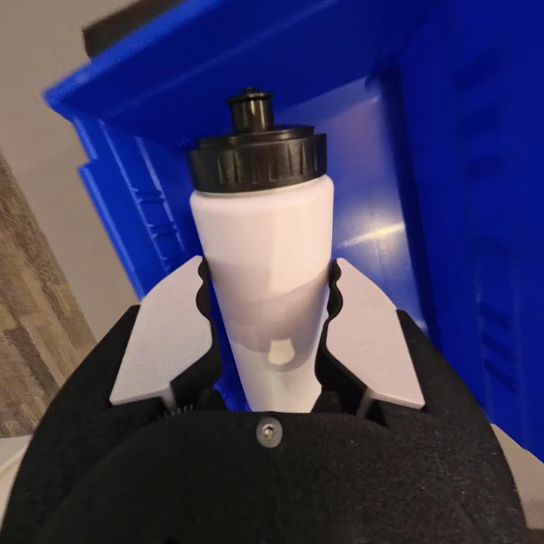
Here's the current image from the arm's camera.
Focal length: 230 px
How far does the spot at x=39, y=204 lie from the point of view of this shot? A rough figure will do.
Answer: 25 cm
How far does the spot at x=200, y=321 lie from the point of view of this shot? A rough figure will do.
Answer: 8 cm
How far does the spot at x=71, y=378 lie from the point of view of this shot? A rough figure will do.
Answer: 6 cm
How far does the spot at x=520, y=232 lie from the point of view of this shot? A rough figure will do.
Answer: 11 cm
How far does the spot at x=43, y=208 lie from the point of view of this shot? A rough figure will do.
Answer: 25 cm
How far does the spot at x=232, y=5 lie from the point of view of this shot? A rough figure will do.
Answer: 9 cm
